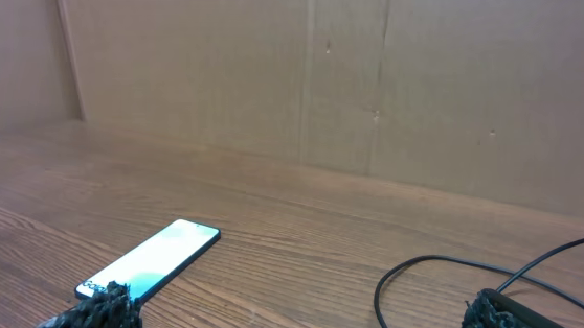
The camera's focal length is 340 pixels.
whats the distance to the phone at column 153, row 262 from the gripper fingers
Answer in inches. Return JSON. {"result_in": 13.7}
